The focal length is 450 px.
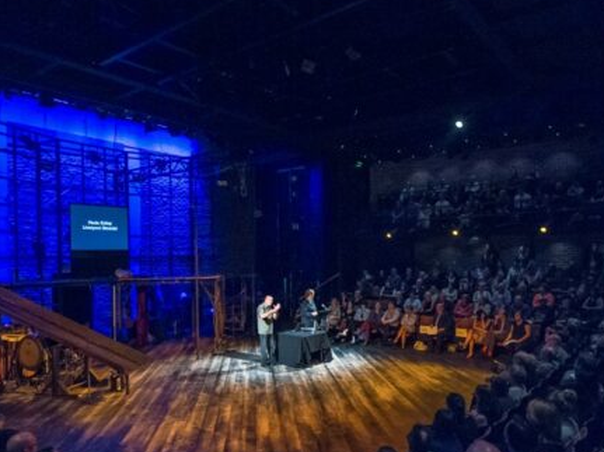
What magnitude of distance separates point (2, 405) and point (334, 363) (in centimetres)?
637

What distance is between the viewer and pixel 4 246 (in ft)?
38.2

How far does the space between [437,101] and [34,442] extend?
1250 cm

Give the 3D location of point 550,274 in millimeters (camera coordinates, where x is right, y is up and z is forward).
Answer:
(7157, -1452, 12830)

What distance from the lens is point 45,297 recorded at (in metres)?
12.1

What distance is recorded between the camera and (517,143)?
1449 centimetres

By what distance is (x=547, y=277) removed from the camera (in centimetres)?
1281

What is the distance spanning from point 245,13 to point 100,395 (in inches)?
292

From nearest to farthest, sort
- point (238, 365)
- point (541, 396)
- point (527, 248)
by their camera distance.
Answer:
point (541, 396)
point (238, 365)
point (527, 248)

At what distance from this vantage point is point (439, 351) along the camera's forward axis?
11161 mm

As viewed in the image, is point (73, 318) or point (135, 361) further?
point (73, 318)

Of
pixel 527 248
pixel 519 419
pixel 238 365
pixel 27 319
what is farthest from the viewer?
pixel 527 248

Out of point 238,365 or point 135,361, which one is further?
point 238,365

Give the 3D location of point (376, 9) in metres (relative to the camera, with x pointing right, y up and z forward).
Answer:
(1.36, 3.88, 8.61)

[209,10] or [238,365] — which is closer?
[209,10]

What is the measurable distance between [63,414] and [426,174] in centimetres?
1347

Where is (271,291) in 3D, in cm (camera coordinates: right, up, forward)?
(-107, -239, 1589)

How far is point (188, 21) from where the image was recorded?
8.61 metres

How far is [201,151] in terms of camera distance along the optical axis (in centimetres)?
1649

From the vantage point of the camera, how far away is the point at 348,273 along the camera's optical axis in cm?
1570

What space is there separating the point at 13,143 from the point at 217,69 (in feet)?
18.5

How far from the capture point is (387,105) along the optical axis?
44.1ft

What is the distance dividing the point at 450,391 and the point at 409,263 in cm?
872
